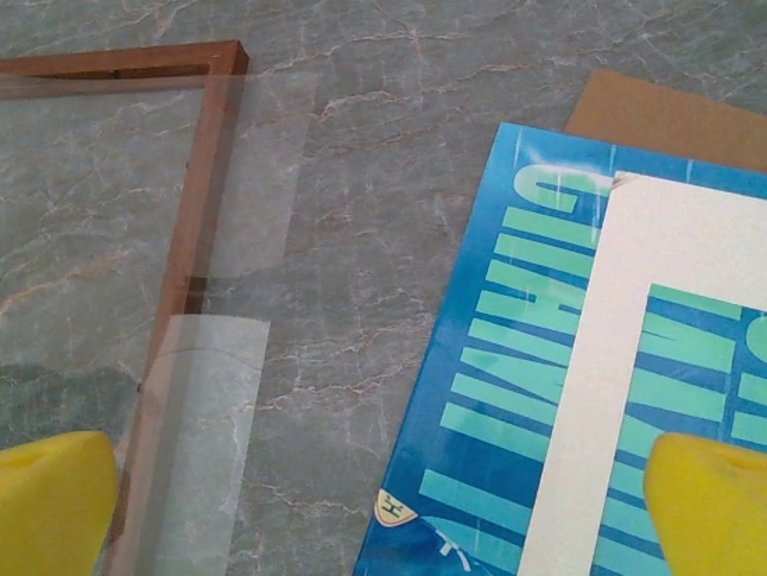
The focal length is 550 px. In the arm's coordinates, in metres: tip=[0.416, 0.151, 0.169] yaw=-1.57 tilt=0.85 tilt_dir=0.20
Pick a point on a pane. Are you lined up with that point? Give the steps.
Pane: at (55, 204)
Spot straight below the gripper: (458, 463)
Gap right in the picture ≈ -0.227 m
Gap up in the picture ≈ 0.142 m
Picture right, in the arm's axes = (cos(yaw), sin(yaw)) = (cos(-1.57), sin(-1.57)) = (0.001, -1.000)
Picture up, in the arm's axes = (-sin(yaw), cos(yaw)) = (1.000, 0.001)
Move = gap right · picture right + gap up · picture up = -0.227 · (0.001, -1.000) + 0.142 · (1.000, 0.001) = (0.142, 0.227) m
New position = tip + move = (0.416, 0.151) + (0.142, 0.227) = (0.558, 0.378) m
Length of the move = √(0.142² + 0.227²) = 0.268 m
Lined up (within 0.02 m)? 0.268 ≥ 0.02, so no
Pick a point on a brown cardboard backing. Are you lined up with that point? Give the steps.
Brown cardboard backing: at (681, 126)
Spot straight below the gripper: (458, 463)
Gap right in the picture ≈ 0.114 m
Gap up in the picture ≈ 0.148 m
Picture right, in the arm's axes = (cos(yaw), sin(yaw)) = (cos(-1.57), sin(-1.57)) = (0.001, -1.000)
Picture up, in the arm's axes = (-sin(yaw), cos(yaw)) = (1.000, 0.001)
Move = gap right · picture right + gap up · picture up = 0.114 · (0.001, -1.000) + 0.148 · (1.000, 0.001) = (0.148, -0.114) m
New position = tip + move = (0.416, 0.151) + (0.148, -0.114) = (0.564, 0.037) m
Length of the move = √(0.148² + (-0.114)²) = 0.187 m
Lined up (within 0.02 m)? 0.187 ≥ 0.02, so no
